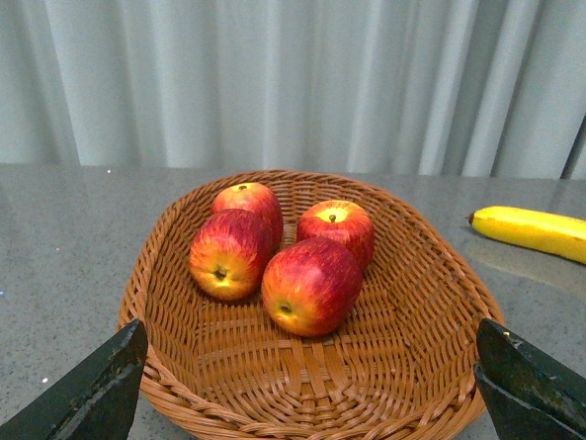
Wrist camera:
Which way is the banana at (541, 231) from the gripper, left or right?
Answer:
right
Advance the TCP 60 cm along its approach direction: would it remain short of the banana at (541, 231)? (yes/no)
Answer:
no
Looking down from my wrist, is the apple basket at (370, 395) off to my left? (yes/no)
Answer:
no
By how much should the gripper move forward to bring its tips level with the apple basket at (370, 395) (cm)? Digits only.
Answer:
9.0
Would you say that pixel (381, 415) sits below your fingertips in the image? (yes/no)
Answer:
yes
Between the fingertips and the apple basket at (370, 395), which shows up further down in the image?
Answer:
the apple basket at (370, 395)
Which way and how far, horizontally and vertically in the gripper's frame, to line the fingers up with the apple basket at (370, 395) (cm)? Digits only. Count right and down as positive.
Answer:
5.5, 13.9
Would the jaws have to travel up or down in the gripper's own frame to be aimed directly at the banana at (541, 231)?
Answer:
down
